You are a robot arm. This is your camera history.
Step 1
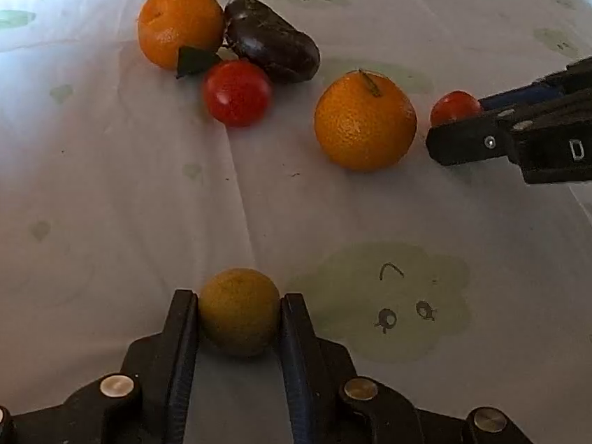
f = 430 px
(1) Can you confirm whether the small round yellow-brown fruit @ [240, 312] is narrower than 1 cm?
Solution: no
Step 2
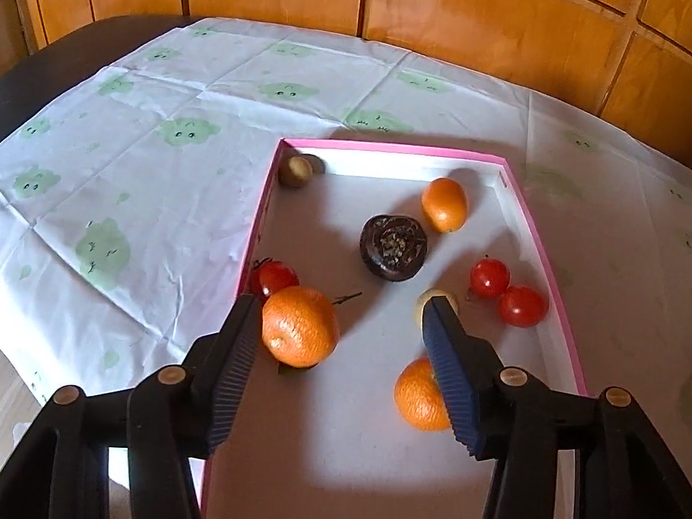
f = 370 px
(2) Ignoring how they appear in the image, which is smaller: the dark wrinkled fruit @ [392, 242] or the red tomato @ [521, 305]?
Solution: the red tomato
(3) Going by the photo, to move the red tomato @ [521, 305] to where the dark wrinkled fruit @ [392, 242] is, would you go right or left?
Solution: left
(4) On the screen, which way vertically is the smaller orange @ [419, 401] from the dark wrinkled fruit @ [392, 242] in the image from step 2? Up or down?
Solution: down
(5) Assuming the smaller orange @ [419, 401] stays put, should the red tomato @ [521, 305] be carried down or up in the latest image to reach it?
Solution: down
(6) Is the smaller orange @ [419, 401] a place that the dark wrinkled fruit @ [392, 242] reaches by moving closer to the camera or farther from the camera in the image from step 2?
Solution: closer
